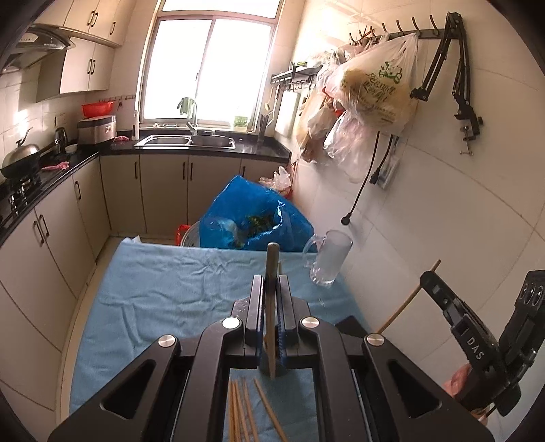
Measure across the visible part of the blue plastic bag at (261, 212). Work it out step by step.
Physical span ≈ 39.8 cm
Opposite edges: (206, 210), (303, 215)
Apparent span = √((303 − 206)² + (215 − 210)²) = 97 px
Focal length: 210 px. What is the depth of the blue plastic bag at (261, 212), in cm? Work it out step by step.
Depth = focal length × physical span ÷ apparent span = 210 × 39.8 ÷ 97 = 86.2 cm
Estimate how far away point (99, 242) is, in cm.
123.1
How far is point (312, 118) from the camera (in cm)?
85.0
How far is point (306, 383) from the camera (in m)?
0.34
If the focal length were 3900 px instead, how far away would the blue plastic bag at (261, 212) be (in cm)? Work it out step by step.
Depth = focal length × physical span ÷ apparent span = 3900 × 39.8 ÷ 97 = 1600.2 cm
